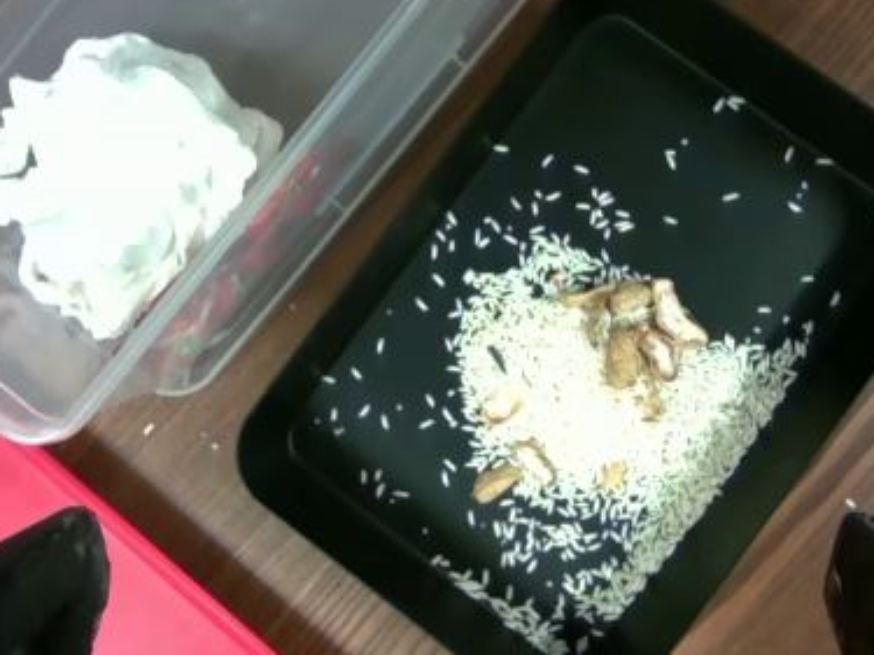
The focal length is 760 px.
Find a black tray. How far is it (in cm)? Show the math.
Location: (642, 52)
Edges: (402, 610), (808, 68)
Apparent size = sqrt((808 - 402)^2 + (610 - 68)^2) = 677 px
True size: about 27.2 cm
Depth = focal length * true size / apparent size = 760 * 27.2 / 677 = 30.5 cm
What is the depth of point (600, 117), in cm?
33.6
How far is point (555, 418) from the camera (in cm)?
32.8
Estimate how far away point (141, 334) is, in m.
0.24
